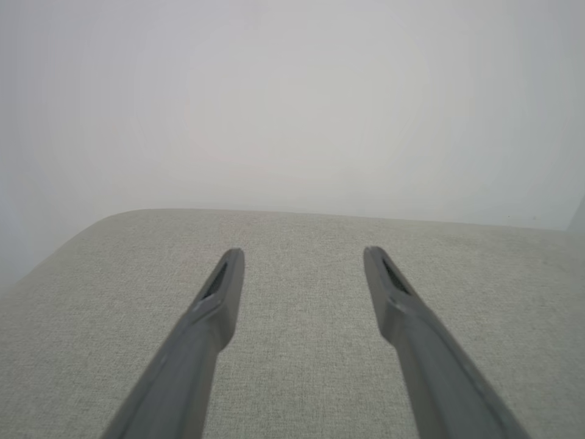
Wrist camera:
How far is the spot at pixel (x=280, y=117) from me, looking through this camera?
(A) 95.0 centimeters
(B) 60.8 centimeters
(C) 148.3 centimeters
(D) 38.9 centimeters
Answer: (B) 60.8 centimeters
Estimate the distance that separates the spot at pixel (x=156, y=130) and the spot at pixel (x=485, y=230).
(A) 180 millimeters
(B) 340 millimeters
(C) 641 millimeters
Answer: (C) 641 millimeters
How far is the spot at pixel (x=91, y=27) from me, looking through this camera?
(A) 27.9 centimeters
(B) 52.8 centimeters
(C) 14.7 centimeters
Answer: (B) 52.8 centimeters
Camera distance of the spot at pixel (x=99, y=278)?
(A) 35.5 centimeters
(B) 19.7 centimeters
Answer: (A) 35.5 centimeters
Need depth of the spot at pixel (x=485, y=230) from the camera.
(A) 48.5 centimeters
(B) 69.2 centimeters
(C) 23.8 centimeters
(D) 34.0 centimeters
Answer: (A) 48.5 centimeters
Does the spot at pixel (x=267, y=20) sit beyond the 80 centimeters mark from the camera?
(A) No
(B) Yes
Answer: (A) No
